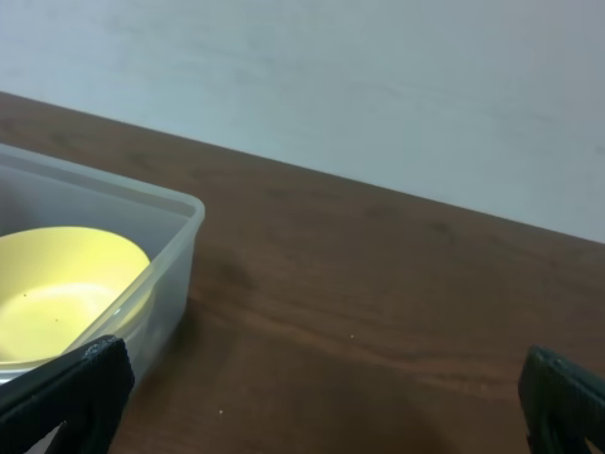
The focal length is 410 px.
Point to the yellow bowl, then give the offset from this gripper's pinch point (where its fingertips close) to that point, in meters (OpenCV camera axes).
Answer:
[33, 303], offset (-0.175, 0.014, 0.172)

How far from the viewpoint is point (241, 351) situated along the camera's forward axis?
0.309 m

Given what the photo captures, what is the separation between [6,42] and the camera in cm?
63.0

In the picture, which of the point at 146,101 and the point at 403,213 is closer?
the point at 403,213

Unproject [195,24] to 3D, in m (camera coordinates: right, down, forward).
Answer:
(-0.142, -0.270, 0.548)

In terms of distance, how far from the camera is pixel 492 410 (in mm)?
299

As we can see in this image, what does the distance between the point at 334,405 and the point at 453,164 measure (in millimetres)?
392

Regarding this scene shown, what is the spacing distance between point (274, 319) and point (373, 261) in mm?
143

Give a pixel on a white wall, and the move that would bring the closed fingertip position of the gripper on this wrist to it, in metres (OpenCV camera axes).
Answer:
[425, 87], offset (0.155, -0.214, 0.424)

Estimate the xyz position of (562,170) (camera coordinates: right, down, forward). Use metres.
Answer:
(0.348, -0.075, 0.530)

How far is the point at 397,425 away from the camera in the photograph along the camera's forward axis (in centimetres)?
27.7

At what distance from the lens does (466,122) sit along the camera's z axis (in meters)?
0.527

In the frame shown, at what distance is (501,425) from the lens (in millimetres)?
289

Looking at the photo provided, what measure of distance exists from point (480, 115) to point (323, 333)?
364 millimetres

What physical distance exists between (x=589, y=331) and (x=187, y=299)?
1.283 ft

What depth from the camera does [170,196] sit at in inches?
11.42

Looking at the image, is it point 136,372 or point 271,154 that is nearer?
point 136,372

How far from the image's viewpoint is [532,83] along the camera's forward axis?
0.491 metres

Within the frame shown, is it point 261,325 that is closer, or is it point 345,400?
point 345,400
